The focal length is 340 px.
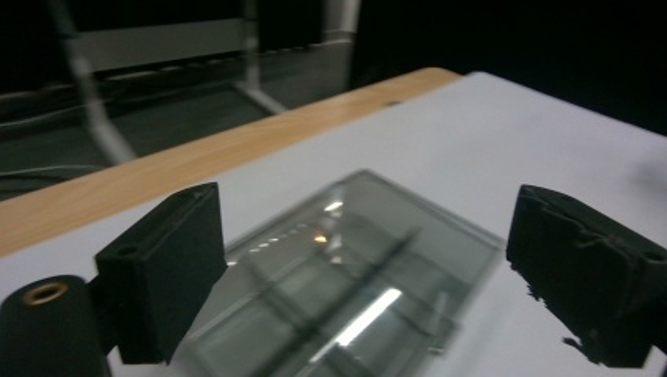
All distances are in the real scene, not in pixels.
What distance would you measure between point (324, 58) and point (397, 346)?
2.37m

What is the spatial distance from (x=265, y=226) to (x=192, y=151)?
16.1cm

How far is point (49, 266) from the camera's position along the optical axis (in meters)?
0.24

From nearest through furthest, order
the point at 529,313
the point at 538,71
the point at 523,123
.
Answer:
the point at 529,313
the point at 523,123
the point at 538,71

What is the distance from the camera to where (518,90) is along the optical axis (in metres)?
0.62

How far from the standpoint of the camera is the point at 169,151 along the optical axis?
0.39 meters

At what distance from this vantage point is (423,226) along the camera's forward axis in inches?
12.36

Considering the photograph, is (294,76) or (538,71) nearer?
(538,71)

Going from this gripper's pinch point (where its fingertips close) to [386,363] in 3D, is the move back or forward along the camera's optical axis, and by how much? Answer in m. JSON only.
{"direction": "forward", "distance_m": 0.099}

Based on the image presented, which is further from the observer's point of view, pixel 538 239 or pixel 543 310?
pixel 543 310

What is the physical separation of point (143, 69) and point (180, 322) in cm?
214.0

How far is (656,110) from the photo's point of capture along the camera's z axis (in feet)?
2.20

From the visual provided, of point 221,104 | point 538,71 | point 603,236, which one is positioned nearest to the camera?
point 603,236

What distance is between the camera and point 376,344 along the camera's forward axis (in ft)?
0.73

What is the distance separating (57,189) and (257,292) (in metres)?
0.23

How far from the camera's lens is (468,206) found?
34.4cm

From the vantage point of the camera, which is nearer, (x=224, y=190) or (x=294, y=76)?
(x=224, y=190)

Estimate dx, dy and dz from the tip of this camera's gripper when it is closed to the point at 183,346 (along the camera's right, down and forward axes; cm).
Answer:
(-10.1, 8.9, 9.4)

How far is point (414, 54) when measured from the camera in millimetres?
1164

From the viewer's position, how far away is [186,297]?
0.07 metres

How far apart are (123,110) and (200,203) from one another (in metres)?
1.83

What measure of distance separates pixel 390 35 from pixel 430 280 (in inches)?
45.88

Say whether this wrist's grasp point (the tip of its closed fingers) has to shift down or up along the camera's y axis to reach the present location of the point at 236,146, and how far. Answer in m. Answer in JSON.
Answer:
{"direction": "up", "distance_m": 0.058}

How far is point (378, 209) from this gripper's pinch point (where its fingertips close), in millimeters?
215

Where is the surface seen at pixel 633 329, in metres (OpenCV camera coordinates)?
(0.056, 0.026, 0.063)

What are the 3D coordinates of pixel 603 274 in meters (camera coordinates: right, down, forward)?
(0.052, 0.017, 0.066)

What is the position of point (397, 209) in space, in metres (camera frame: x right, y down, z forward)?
(0.061, 0.020, 0.328)
